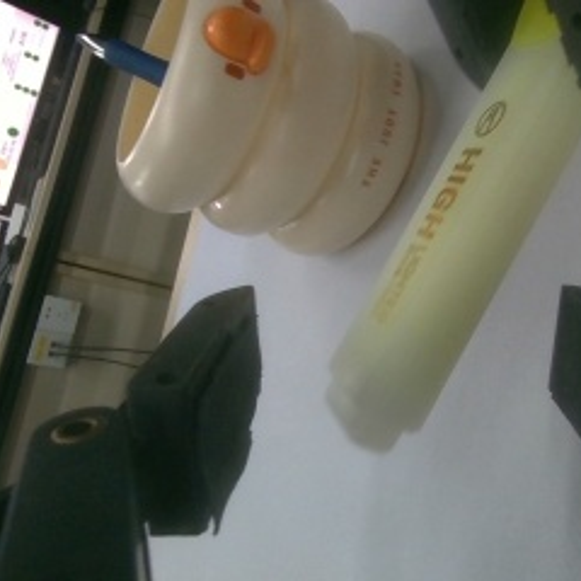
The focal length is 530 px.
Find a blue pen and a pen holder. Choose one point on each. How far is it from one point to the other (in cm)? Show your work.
Blue pen: at (127, 56), depth ≈ 21.5 cm
Pen holder: at (267, 139), depth ≈ 18.3 cm
Gap in the image plane ≈ 7.7 cm
Depth gap = 21.5 - 18.3 = 3.2 cm
Distance = √(gap in the image plane² + depth gap²) = √(7.7² + 3.2²) = 8.3 cm
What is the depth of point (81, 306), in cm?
135.3
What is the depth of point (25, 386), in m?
1.25
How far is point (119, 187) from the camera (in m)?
1.44
